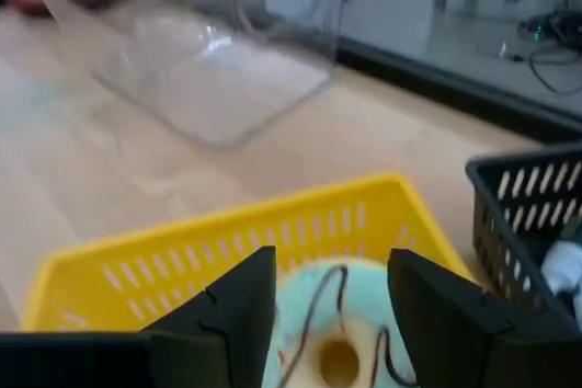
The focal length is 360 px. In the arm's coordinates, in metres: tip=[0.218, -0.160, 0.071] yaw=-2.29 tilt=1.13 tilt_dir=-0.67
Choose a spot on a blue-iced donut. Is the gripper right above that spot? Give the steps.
Blue-iced donut: at (334, 307)
Spot straight below the gripper: (334, 309)
Offset right in the picture ≈ 0.000 m
Offset up in the picture ≈ 0.000 m
Picture right, in the arm's axes = (cos(yaw), sin(yaw)) = (cos(-2.29), sin(-2.29)) = (-0.659, -0.752)
Picture up, in the arm's axes = (-sin(yaw), cos(yaw)) = (0.752, -0.659)
Move = offset right · picture right + offset up · picture up = 0.000 · (-0.659, -0.752) + 0.000 · (0.752, -0.659) = (0.000, 0.000) m
Target = tip + move = (0.218, -0.160) + (0.000, 0.000) = (0.218, -0.160) m
Distance to move = √(0.000² + 0.000²) = 0.000 m
Lined up (within 0.02 m)? 0.000 < 0.02, so yes
